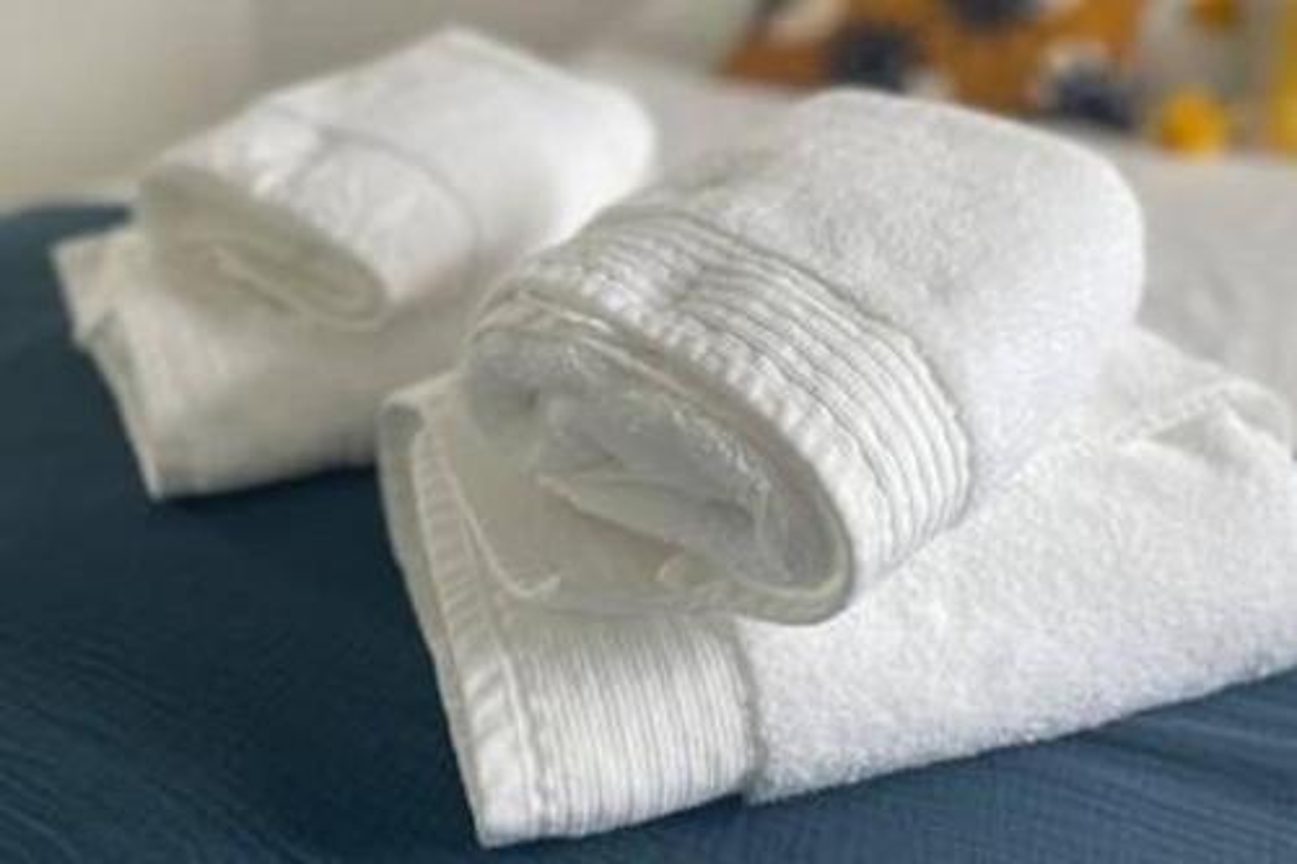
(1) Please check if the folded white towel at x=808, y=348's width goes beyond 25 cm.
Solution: No.
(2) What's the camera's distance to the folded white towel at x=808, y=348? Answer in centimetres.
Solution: 84.0 cm.
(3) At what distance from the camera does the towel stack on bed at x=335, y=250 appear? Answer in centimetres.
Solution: 108.3 cm.
